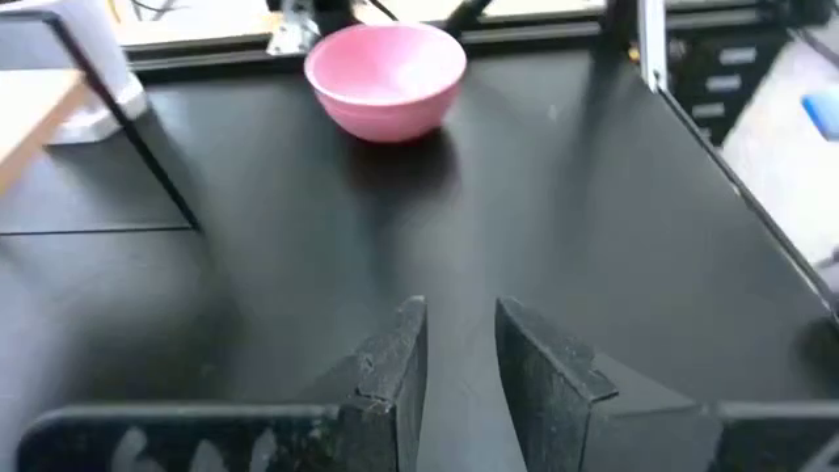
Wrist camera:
left-right and up-down from the tool axis to the pink bowl @ (x=387, y=79) = left by 0.051 m and up by 0.063 m
fingertip plane to the pink bowl @ (x=387, y=79) = 0.398 m
